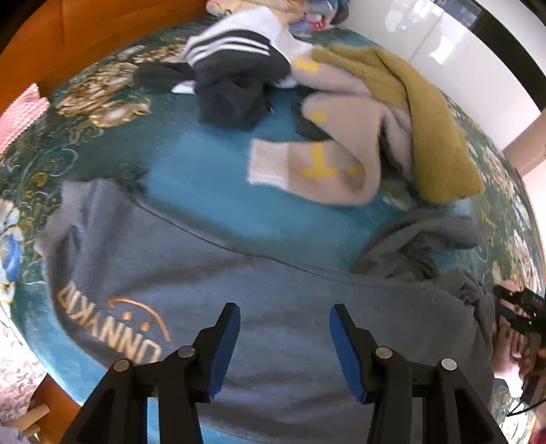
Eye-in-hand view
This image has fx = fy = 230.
Point to the teal floral bedspread, then give the depth in centimeters. (Use can't see it if it's out of view.) Answer: (219, 179), 28 centimetres
Let me know the depth of the grey-blue sweatshirt @ (263, 320). (in centimeters) Reply in plain English. (Use can't see it if it's out of view.) Answer: Its depth is about 21 centimetres.
Is pixel (295, 424) or is the rumpled sleeve @ (423, 242) the farther one from the camera? Reply in plain English. (Use can't see it if it's out of view.) Answer: The more distant is the rumpled sleeve @ (423, 242).
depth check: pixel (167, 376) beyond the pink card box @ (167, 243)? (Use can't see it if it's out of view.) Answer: can't see it
